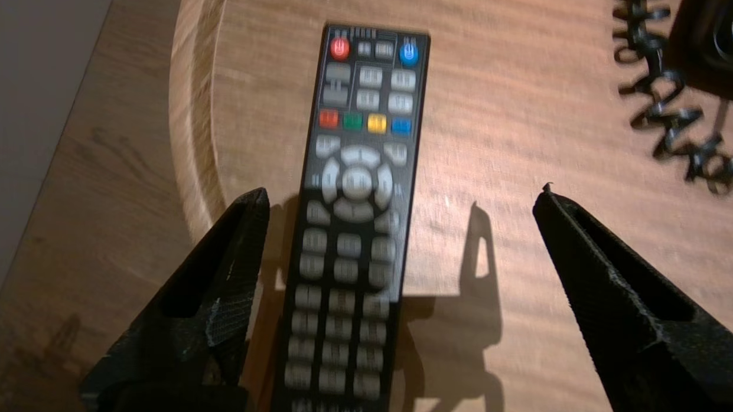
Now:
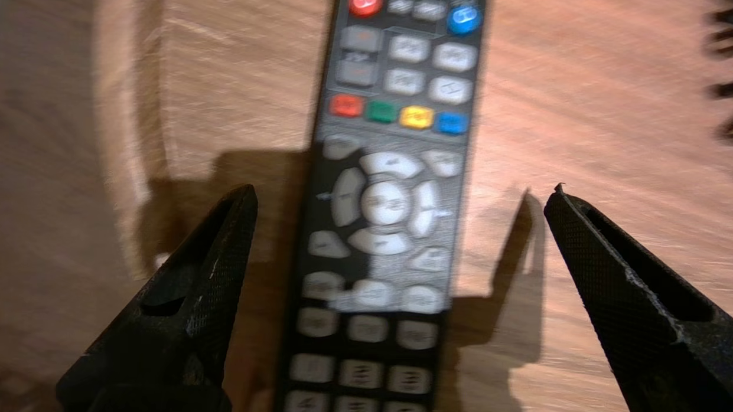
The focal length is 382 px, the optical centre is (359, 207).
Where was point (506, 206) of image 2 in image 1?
[456, 187]
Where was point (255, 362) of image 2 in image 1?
[274, 301]
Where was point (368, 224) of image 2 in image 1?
[346, 199]
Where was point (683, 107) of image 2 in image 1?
[598, 105]
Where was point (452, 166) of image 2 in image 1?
[403, 154]
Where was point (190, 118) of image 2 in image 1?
[229, 135]
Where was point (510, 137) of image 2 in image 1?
[457, 136]
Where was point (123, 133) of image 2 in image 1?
[186, 147]
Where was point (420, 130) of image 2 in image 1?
[380, 132]
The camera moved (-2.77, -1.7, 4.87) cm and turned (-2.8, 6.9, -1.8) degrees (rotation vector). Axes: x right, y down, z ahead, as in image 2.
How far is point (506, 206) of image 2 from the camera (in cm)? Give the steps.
In image 1: (456, 187)
Lens distortion: small
With the camera's turn undone = (456, 187) rotated by (2.8, -6.9, 1.8) degrees = (409, 171)
Disparity in x = 409 - 506 = -97 px
Pixels from centre = 409 - 359 = 50 px
Depth = (focal length × move right - pixels from centre × move ahead) / disparity = (382 × (-2.77) - 50 × 4.87) / (-97) = (-1058.14 - 243.5) / (-97) = -1301.64 / (-97) = 13.4 cm
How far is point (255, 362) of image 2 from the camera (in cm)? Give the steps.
In image 1: (274, 301)
Lens distortion: small
With the camera's turn undone = (274, 301) rotated by (2.8, -6.9, 1.8) degrees = (223, 281)
Disparity in y = 281 - 362 = -81 px
Pixels from centre = 281 - 207 = 74 px
Depth = (focal length × move down - pixels from centre × move ahead) / disparity = (382 × (-1.7) - 74 × 4.87) / (-81) = (-649.4 - 360.38) / (-81) = -1009.78 / (-81) = 12.5 cm
